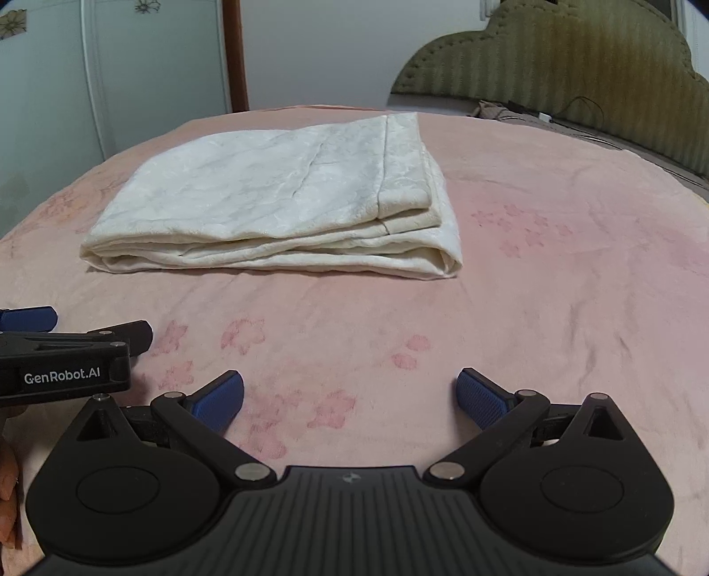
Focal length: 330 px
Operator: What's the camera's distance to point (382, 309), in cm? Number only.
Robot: 17.8
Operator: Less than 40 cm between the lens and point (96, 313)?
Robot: Yes
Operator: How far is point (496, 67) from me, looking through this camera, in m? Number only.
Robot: 1.003
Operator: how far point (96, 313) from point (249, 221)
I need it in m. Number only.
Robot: 0.126
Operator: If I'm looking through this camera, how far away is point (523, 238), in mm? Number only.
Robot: 230
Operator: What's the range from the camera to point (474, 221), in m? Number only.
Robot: 0.250
